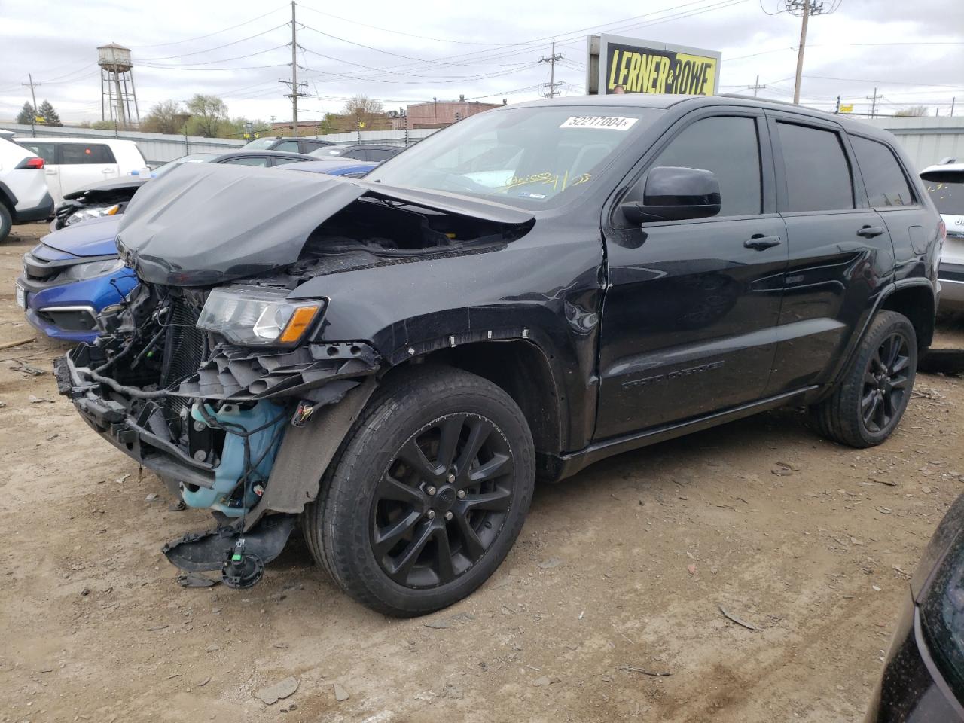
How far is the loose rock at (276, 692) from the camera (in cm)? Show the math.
Edge pixels: (260, 700), (299, 681)
True size ≈ 13.2 cm
Apparent size = √((299 − 260)² + (700 − 681)²) = 43 px
Focal length ≈ 760 px
Distance = focal length × true size ÷ apparent size = 760 × 13.2 ÷ 43 = 233.3 cm
